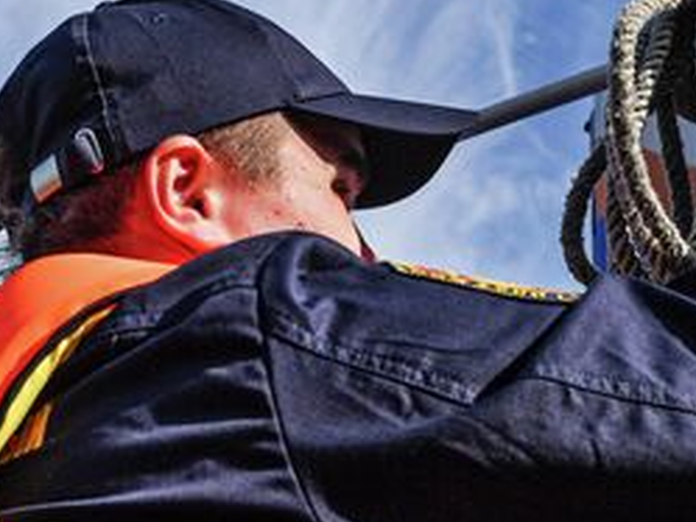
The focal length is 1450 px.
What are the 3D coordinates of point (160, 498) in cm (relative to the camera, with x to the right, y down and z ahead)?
(-13, 17, 106)

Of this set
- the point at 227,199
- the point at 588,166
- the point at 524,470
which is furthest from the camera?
the point at 588,166

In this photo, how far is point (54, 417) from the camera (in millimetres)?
1144

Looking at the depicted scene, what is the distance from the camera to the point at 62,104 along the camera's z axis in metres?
1.52

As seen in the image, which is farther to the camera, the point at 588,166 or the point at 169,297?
the point at 588,166

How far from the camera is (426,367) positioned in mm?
1066

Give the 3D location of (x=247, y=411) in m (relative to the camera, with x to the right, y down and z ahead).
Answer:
(-0.07, 0.11, 1.09)

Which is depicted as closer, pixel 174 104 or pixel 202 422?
pixel 202 422

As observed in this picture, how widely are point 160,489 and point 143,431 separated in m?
0.05

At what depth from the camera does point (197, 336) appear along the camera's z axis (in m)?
1.11

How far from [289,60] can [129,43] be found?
175 mm

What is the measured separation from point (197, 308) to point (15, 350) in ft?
0.50

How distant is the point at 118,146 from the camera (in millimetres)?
1466

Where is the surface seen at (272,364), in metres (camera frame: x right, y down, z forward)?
(-0.06, 0.08, 1.09)

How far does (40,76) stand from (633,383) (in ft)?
2.65

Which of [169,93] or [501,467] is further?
[169,93]

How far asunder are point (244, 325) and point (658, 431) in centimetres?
31

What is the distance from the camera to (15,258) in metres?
1.69

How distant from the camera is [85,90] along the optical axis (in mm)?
1509

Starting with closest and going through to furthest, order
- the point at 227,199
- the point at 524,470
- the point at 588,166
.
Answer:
the point at 524,470
the point at 227,199
the point at 588,166

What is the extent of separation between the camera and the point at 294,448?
1077 millimetres

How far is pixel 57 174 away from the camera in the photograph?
1502 mm

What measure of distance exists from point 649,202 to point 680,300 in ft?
1.63
